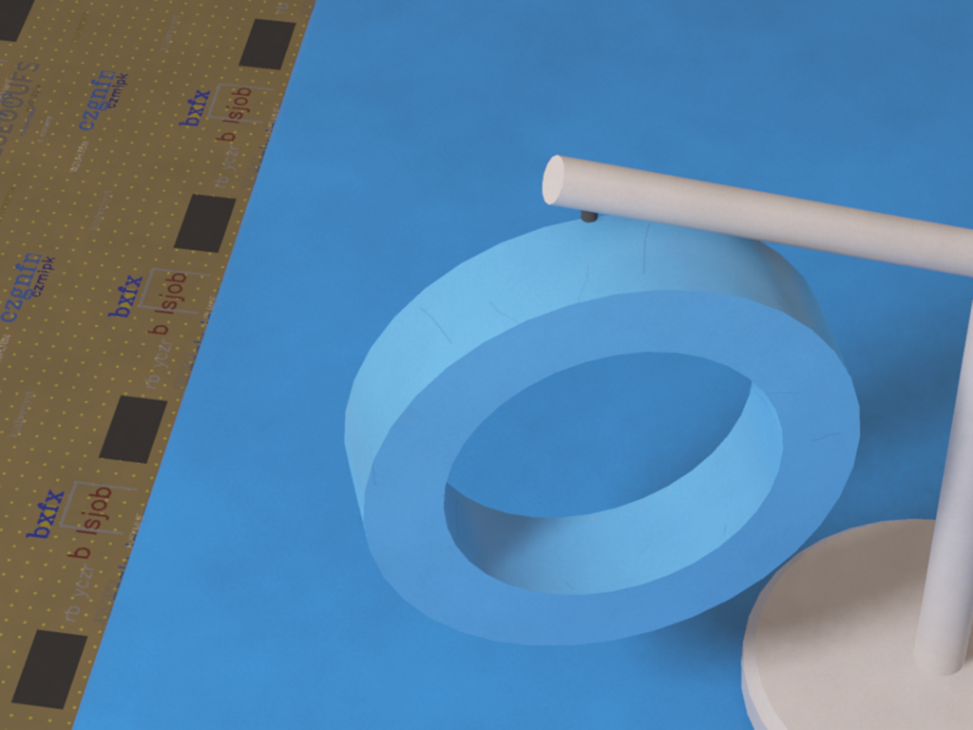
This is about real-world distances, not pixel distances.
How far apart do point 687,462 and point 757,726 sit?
0.099 metres

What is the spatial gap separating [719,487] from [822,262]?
0.217m

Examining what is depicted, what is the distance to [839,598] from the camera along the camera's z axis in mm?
748

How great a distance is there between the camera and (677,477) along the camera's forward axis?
798 millimetres

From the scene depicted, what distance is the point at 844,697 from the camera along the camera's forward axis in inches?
28.55

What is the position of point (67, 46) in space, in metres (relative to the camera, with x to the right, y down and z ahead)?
(-0.345, -0.263, 2.367)

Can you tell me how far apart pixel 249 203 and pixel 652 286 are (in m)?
0.313

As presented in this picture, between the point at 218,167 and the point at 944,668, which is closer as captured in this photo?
the point at 944,668

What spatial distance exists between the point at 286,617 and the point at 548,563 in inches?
5.03

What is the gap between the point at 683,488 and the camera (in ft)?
2.178

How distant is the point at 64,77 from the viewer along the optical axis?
2.338m

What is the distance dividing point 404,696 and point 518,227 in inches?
7.21

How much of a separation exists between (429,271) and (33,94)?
151.9cm

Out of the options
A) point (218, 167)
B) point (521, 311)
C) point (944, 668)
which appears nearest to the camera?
point (521, 311)

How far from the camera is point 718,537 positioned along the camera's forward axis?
2.132 feet

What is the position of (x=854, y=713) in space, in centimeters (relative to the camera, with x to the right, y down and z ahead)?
(9.3, 8.8, 72.2)

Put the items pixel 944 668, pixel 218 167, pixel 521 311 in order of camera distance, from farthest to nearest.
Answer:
1. pixel 218 167
2. pixel 944 668
3. pixel 521 311

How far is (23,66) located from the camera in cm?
234.9

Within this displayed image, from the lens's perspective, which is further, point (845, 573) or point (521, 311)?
point (845, 573)

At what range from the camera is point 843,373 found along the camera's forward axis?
0.616 meters

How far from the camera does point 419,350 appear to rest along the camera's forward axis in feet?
1.966

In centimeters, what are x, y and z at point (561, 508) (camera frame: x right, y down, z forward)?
(2.1, 3.9, 78.9)

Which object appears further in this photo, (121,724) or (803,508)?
(121,724)
